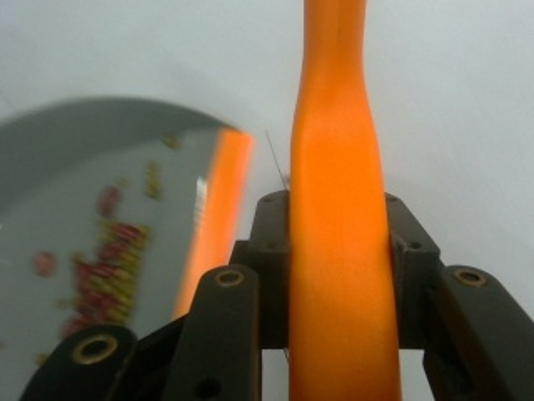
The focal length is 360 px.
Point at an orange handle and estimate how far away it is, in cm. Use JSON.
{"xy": [342, 340], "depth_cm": 7.4}
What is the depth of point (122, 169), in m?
0.208
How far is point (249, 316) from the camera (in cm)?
6.0
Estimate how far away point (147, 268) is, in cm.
18.0
